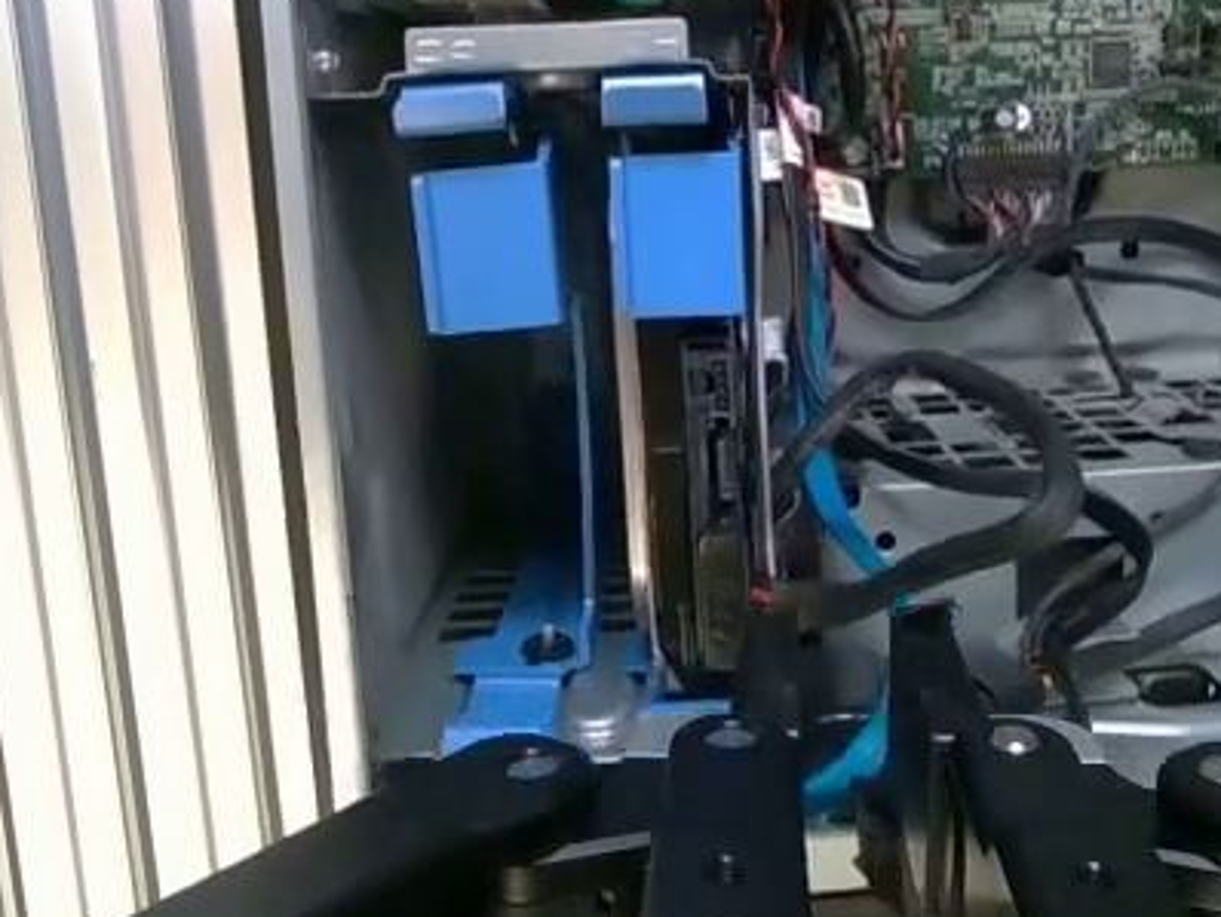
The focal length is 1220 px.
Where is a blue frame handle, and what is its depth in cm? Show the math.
Location: (679, 225)
Endpoints: (676, 153), (680, 318)
Size in the image = sqrt((680 - 676)^2 + (318 - 153)^2) = 165 px
Real size ≈ 2.6 cm
Distance = focal length * real size / size in the image = 1220 * 2.6 / 165 = 19.2 cm
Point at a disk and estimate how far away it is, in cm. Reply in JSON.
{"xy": [704, 461], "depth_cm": 20.5}
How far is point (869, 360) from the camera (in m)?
0.348
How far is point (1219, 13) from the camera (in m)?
0.335
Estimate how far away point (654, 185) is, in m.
0.193
